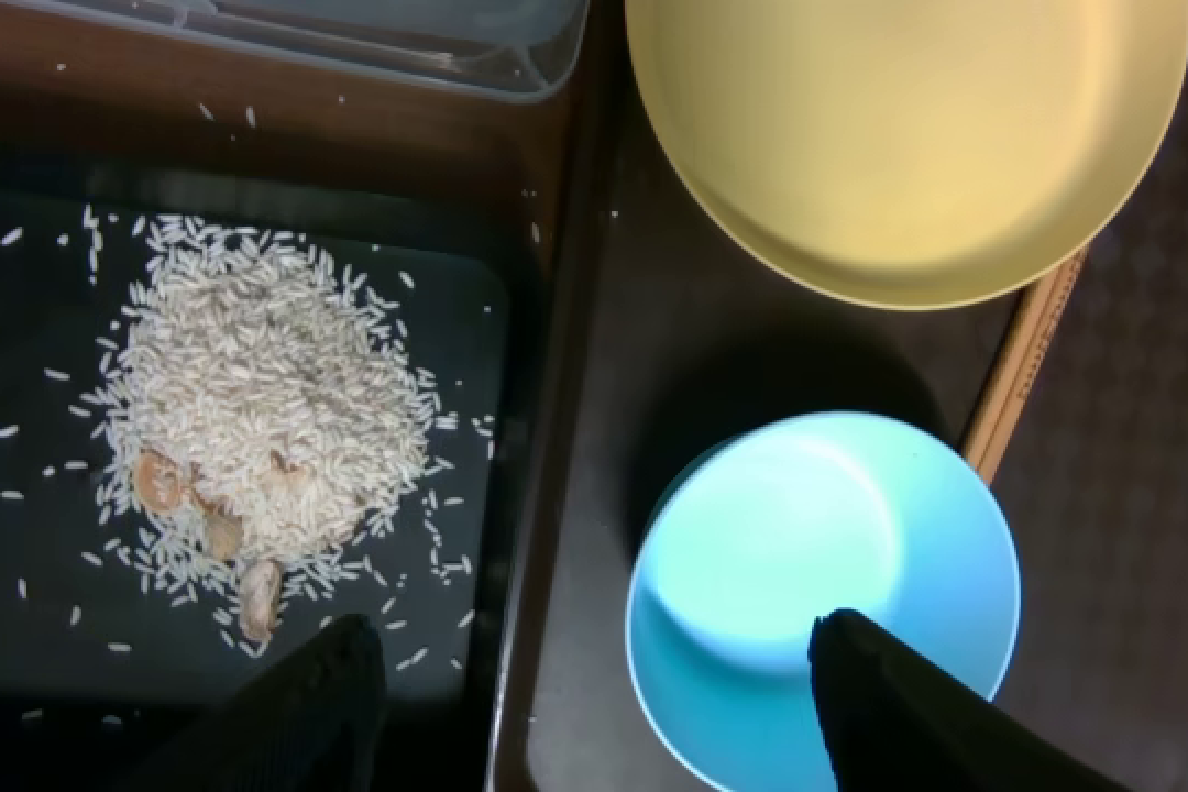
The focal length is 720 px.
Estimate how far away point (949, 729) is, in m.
0.061
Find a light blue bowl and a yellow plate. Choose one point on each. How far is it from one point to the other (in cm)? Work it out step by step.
Light blue bowl: pixel (830, 515), depth ≈ 25.0 cm
Yellow plate: pixel (911, 139), depth ≈ 24.1 cm
Difference in the image plane ≈ 13.1 cm
Depth difference = 25.0 − 24.1 = 0.9 cm
Total distance = √(difference in the image plane² + depth difference²) = √(13.1² + 0.9²) = 13.1 cm
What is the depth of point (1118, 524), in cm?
26.6
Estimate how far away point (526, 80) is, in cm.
22.0
